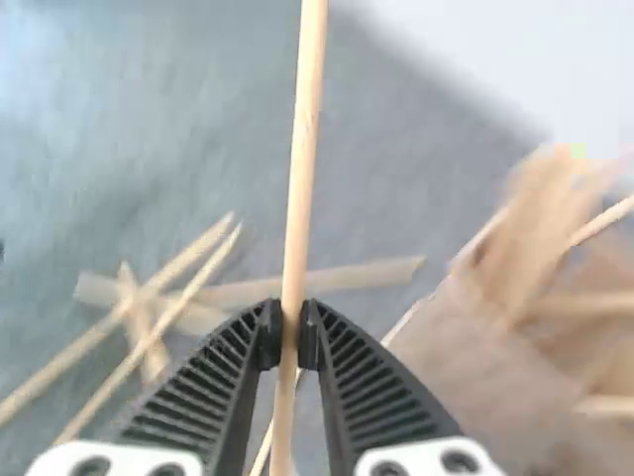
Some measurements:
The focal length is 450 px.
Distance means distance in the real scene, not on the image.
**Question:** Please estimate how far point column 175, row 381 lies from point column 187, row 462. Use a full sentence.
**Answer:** The vector from point column 175, row 381 to point column 187, row 462 has a length of 2.5 cm.

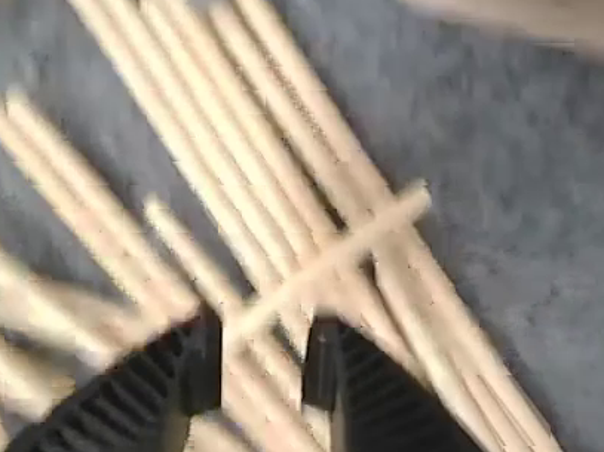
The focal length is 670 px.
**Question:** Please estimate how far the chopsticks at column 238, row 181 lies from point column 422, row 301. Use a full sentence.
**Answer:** The vector from the chopsticks at column 238, row 181 to point column 422, row 301 has a length of 5.1 cm.

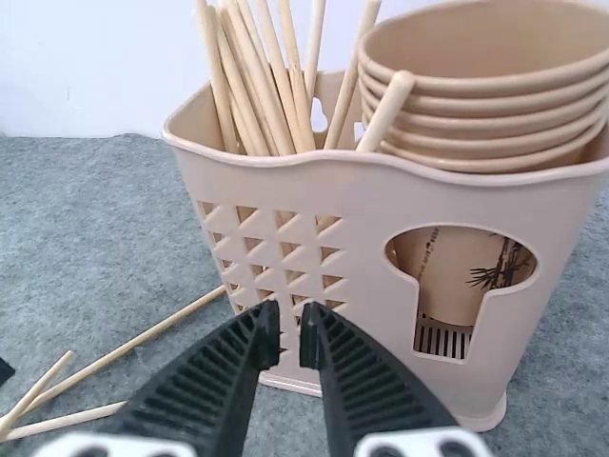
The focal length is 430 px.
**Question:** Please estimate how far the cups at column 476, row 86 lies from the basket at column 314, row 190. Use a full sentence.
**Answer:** The vector from the cups at column 476, row 86 to the basket at column 314, row 190 has a length of 6.0 cm.

